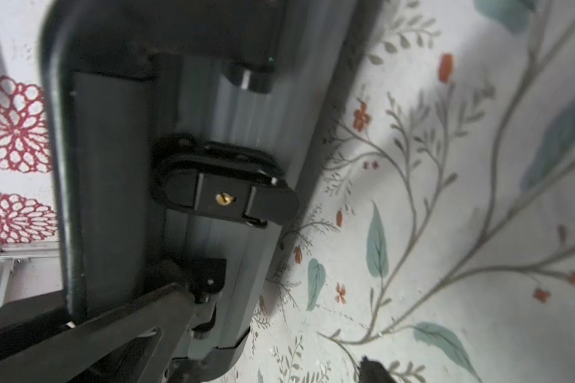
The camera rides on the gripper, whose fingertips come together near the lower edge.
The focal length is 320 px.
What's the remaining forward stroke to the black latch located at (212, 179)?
Around 5.3 cm.

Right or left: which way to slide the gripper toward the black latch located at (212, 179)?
Left.

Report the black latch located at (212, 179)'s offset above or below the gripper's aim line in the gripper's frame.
3.8 cm up.

